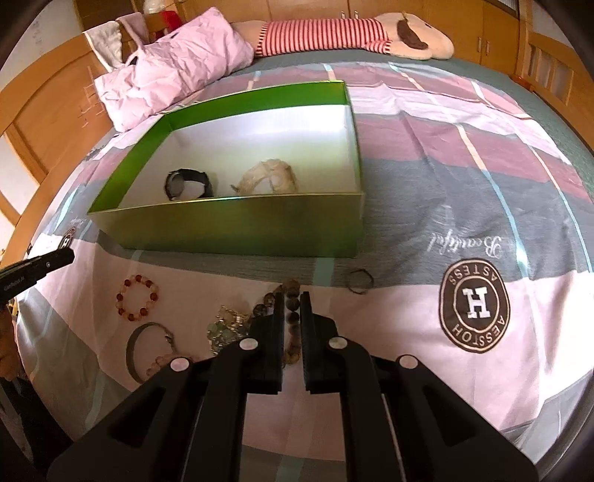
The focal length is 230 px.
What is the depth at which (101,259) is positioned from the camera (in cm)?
22.2

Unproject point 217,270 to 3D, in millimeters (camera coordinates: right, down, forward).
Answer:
(-66, 24, 191)

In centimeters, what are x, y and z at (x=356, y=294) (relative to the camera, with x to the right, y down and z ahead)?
(4.6, 3.8, 16.1)

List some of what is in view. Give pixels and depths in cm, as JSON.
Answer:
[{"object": "green cardboard box", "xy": [237, 230], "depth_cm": 16.0}]

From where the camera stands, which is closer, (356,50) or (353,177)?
(353,177)

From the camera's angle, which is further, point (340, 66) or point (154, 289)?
point (340, 66)

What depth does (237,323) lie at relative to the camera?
0.503ft

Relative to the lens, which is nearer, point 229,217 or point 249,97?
point 229,217

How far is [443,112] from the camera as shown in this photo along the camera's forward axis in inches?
11.36

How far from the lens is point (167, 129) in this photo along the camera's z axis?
0.287 metres

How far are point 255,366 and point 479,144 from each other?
0.381 metres

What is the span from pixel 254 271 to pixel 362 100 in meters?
0.344

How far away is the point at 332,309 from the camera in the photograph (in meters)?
0.158

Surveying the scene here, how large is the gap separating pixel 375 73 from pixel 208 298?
57.3cm

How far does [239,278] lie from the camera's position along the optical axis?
0.183m

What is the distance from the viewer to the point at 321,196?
0.123 m

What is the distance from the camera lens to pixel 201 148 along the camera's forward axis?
31.2cm

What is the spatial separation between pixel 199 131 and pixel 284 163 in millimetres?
197
